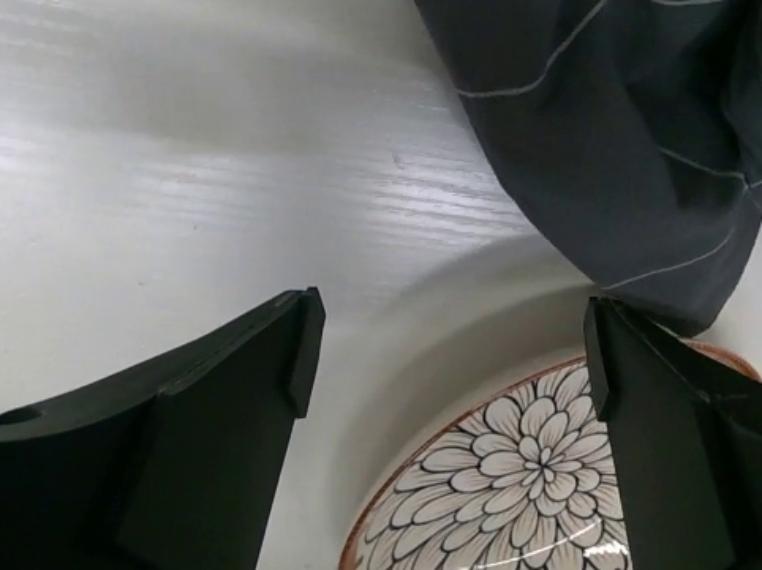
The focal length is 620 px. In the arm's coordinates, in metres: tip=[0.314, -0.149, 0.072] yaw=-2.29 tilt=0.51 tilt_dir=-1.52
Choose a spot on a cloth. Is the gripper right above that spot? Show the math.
Cloth: pixel (693, 45)
Spot straight below the gripper: (386, 200)
Gap right in the image ≈ 0.080 m
Gap up in the image ≈ 0.050 m
Image right, in the arm's axes = (cos(yaw), sin(yaw)) = (cos(-2.29), sin(-2.29)) = (-0.659, -0.752)
Image up, in the arm's axes = (-sin(yaw), cos(yaw)) = (0.752, -0.659)
Move = gap right × image right + gap up × image up = 0.080 × (-0.659, -0.752) + 0.050 × (0.752, -0.659) = (-0.015, -0.093) m
New position = tip + move = (0.314, -0.149) + (-0.015, -0.093) = (0.299, -0.242) m
Length of the move = √((-0.015)² + (-0.093)²) = 0.094 m
Lined up (within 0.02 m)? 0.094 ≥ 0.02, so no
